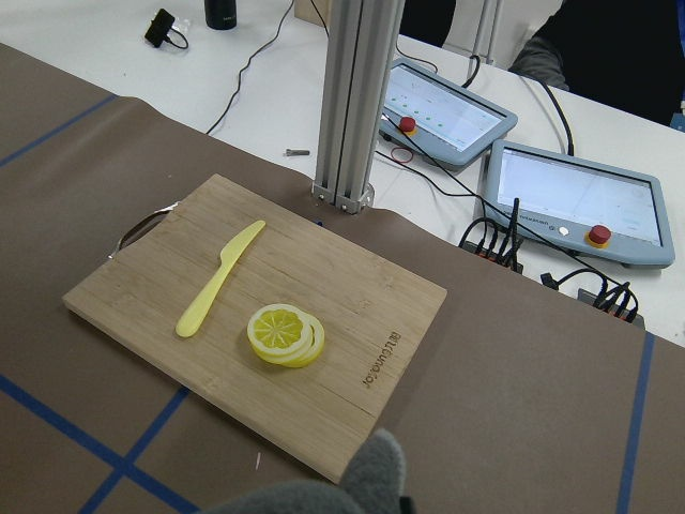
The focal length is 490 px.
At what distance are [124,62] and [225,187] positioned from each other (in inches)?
22.87

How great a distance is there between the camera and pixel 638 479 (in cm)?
45.2

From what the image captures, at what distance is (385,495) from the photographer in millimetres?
165

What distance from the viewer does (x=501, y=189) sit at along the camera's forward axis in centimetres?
81.5

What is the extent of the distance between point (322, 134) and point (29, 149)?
15.75 inches

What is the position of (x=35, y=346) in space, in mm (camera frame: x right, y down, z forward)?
(-296, 88, 475)

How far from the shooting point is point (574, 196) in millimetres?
819

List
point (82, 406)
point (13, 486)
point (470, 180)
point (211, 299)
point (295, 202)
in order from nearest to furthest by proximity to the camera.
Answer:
1. point (13, 486)
2. point (82, 406)
3. point (211, 299)
4. point (295, 202)
5. point (470, 180)

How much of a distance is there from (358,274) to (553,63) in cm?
100.2

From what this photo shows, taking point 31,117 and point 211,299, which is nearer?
point 211,299

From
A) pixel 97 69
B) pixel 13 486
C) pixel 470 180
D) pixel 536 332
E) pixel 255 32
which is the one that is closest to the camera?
pixel 13 486

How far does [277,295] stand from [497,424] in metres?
0.252

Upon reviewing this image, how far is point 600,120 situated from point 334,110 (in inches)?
29.33

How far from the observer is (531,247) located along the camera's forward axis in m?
0.747

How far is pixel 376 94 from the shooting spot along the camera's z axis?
50.2 centimetres

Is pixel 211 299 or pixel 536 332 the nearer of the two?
pixel 211 299

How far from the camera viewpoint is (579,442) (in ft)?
1.536

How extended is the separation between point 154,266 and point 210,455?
21.1 cm

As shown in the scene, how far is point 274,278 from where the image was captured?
53.6 centimetres

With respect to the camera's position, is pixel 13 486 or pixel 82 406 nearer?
pixel 13 486

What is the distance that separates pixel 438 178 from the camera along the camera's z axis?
2.814 ft

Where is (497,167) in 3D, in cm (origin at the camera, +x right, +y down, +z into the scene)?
(26.3, -15.1, 85.1)

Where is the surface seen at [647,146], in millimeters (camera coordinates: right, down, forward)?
(604, -218, 984)
